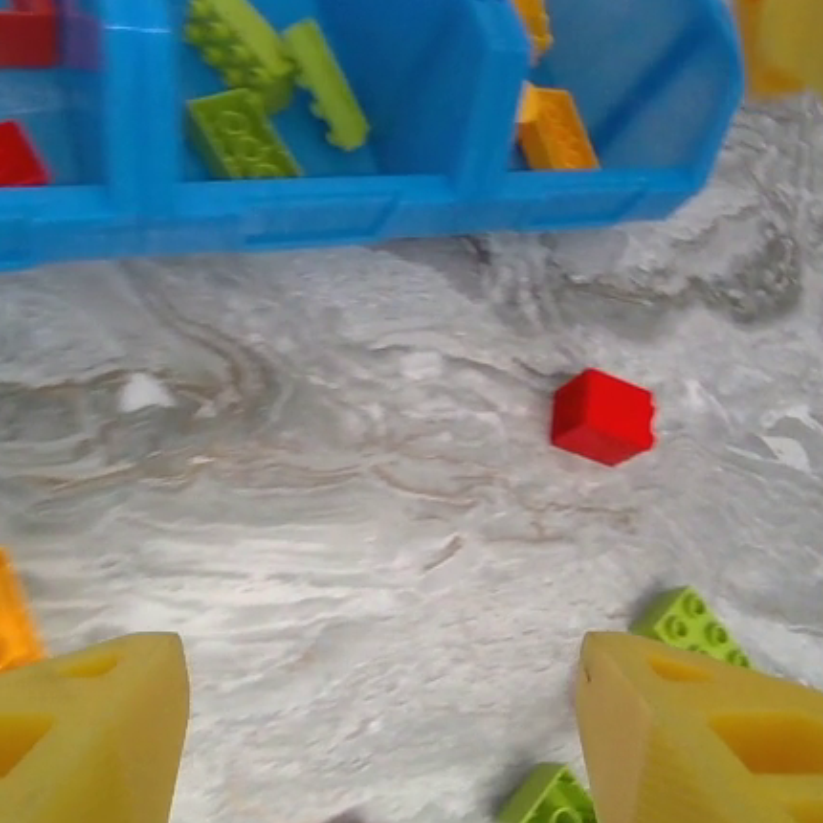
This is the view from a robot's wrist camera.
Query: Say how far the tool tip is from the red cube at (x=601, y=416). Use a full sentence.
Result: The distance separating the red cube at (x=601, y=416) from the fingertips is 11.3 inches.
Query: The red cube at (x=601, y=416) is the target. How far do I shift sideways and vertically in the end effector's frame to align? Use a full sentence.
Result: The in-plane displacement from the gripper axis to the red cube at (x=601, y=416) amounts to 4.1 inches right and 3.6 inches down.
